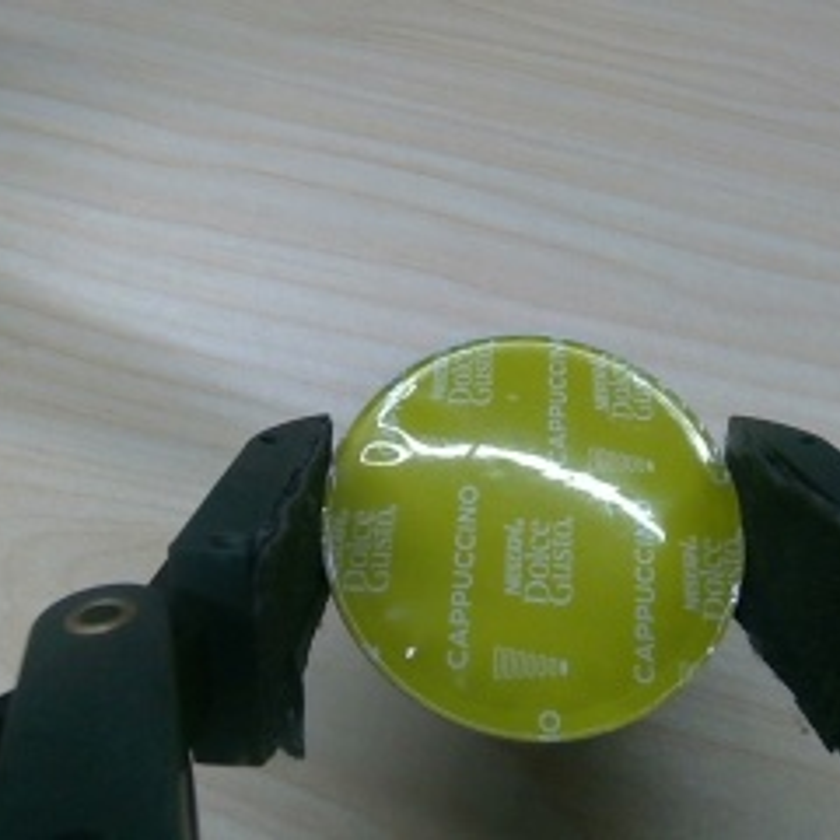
gripper aperture needed for the Dolce Gusto Cappuccino capsule?
[a] 46mm [b] 24mm
Answer: [a] 46mm
What distance separates the Dolce Gusto Cappuccino capsule from the camera?
[a] 83mm [b] 135mm
Answer: [a] 83mm
